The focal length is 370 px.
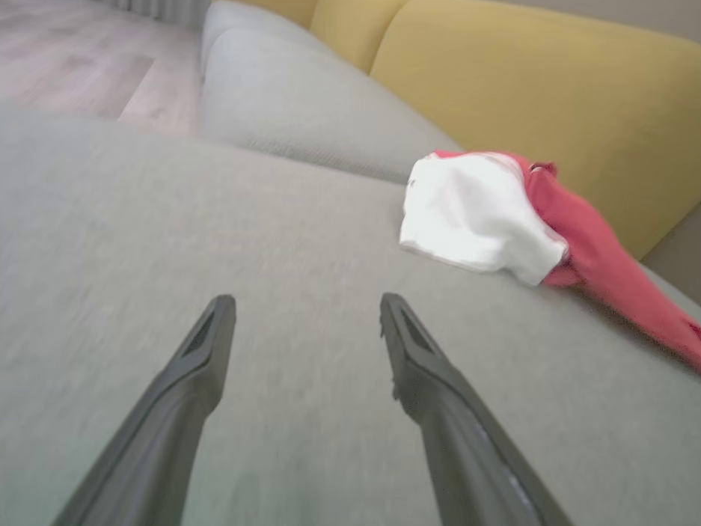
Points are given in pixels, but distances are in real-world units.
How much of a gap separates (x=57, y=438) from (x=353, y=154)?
533mm

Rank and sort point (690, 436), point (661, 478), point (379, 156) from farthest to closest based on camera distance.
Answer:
1. point (379, 156)
2. point (690, 436)
3. point (661, 478)

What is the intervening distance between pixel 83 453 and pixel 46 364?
1.40 inches

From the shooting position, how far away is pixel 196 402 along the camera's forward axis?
73mm

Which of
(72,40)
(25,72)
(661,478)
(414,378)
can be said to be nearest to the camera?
(414,378)

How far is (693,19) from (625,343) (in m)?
0.960

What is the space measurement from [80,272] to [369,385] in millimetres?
135

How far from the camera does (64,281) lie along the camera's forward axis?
0.451 ft

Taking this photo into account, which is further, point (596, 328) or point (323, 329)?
point (596, 328)

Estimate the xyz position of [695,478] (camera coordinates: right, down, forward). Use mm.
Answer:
(189, 118, 207)

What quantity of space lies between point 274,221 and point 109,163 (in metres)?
0.114

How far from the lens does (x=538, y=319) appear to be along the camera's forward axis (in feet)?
0.863

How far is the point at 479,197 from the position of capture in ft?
0.954

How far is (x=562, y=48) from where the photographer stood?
2.527ft

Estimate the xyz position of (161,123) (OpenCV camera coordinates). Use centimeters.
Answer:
(-66.9, -50.0, 124.1)

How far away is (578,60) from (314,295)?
80.6 centimetres

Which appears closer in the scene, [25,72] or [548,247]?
[548,247]

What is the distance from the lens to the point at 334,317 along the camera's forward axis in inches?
7.22

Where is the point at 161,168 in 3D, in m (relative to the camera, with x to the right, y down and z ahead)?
(-0.128, -0.065, 0.238)

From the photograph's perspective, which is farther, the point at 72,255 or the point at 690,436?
the point at 690,436

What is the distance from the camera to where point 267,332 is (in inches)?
6.27

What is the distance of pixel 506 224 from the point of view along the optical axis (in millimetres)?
282

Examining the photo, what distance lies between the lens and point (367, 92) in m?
0.913
